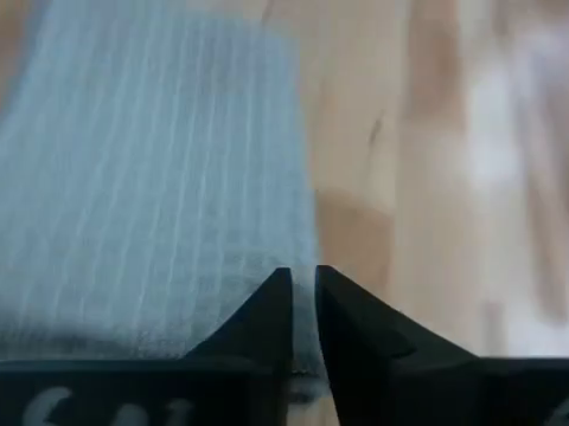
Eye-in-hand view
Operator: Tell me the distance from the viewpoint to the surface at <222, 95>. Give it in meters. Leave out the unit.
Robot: 0.177
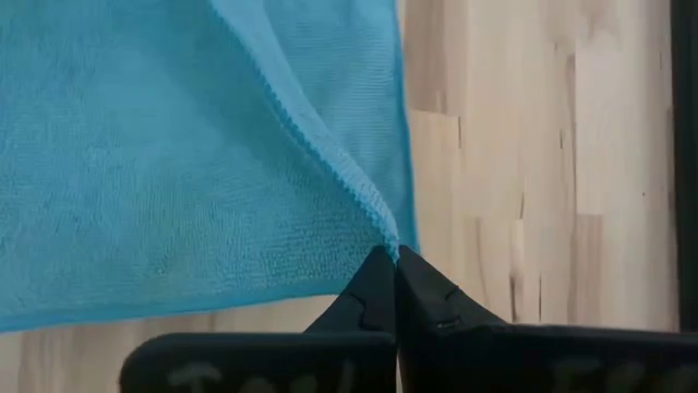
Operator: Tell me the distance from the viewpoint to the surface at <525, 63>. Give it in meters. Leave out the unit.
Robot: 0.236
